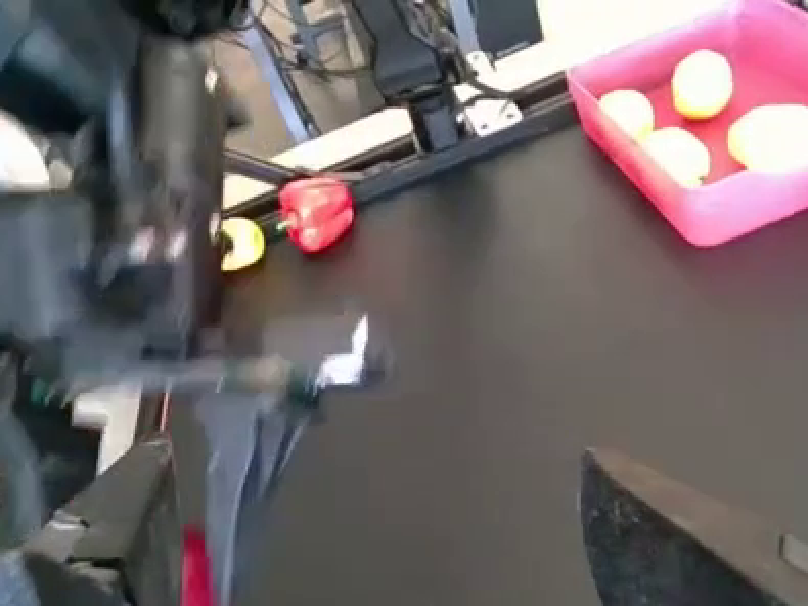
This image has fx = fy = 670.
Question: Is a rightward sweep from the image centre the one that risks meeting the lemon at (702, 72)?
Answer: yes

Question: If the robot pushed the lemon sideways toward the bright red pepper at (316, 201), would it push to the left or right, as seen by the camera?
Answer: left

